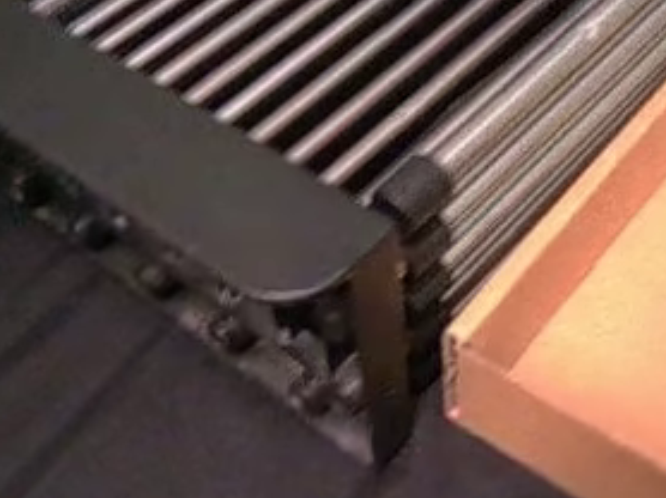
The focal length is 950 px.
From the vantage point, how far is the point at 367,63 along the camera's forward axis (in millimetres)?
340

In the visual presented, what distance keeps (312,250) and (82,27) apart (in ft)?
0.722

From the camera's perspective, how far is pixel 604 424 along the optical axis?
0.245 m

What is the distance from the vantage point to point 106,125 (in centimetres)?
21.4

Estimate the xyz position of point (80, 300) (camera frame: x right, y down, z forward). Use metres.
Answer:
(-0.078, 0.017, 0.297)

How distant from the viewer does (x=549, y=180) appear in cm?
25.6

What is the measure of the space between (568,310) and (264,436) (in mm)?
95

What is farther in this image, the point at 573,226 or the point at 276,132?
the point at 276,132

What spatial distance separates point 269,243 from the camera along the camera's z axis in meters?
0.185

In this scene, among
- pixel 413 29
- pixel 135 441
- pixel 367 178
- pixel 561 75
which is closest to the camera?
pixel 561 75

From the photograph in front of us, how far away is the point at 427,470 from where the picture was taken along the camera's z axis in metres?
0.243

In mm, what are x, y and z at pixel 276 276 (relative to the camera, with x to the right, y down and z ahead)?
(-10, 5, 179)

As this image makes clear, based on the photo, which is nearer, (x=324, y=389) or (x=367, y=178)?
(x=324, y=389)

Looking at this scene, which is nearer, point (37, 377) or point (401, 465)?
point (401, 465)

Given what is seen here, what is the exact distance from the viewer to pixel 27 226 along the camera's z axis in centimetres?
32.2

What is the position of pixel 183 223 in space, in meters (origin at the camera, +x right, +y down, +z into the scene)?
(-0.029, -0.005, 0.191)

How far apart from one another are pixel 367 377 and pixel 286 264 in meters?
0.042

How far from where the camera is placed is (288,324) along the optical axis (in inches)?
9.73

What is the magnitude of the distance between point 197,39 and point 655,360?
0.682 feet

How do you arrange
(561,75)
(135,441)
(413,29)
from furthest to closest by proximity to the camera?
1. (413,29)
2. (135,441)
3. (561,75)

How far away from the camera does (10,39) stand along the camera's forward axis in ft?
0.787

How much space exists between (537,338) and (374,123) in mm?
102
